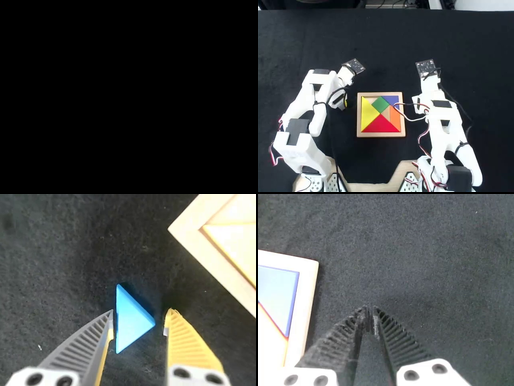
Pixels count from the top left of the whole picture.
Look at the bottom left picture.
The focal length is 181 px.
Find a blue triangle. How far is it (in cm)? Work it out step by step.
Position in the image: (129, 320)
Edges: (115, 318), (154, 318)
Span in the image = 154 - 115 = 39 px
Real span ≈ 2.5 cm
Depth = focal length * real span / span in the image = 181 * 2.5 / 39 = 11.6 cm
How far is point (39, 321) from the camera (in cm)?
12.3
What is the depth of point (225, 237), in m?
0.095
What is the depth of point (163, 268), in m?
0.103
